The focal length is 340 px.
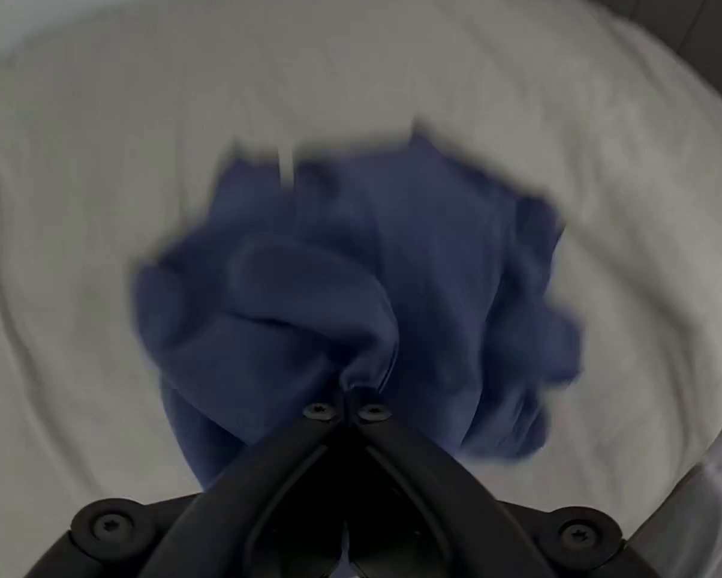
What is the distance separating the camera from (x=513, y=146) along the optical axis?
0.880 ft

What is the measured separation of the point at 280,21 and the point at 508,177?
1.219 feet

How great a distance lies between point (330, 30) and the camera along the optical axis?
1.126 ft

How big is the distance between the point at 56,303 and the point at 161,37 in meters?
0.413

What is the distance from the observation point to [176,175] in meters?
0.230

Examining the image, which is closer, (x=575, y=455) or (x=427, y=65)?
(x=575, y=455)

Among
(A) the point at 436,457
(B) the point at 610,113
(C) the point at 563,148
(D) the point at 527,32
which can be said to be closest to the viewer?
(A) the point at 436,457

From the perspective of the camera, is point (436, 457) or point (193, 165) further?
point (193, 165)

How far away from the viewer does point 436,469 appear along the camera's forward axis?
2.77 inches

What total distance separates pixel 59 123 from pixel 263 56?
258 mm

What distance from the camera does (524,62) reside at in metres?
0.339

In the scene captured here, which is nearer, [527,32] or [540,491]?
[540,491]

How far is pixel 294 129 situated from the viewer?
258 mm

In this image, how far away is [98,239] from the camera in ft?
0.661

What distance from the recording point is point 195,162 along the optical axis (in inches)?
9.33

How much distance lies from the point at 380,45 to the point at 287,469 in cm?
41.7

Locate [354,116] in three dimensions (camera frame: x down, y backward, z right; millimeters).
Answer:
(-148, -269, -5)

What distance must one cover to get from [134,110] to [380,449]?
368mm

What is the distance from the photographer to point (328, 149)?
250 mm

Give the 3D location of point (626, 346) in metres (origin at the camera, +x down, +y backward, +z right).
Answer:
(0.049, -0.202, 0.193)

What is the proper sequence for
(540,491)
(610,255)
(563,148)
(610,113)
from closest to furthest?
(540,491) < (610,255) < (563,148) < (610,113)

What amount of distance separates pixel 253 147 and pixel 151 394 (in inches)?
7.68

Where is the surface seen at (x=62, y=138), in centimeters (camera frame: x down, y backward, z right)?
(-14.5, -24.3, -31.8)
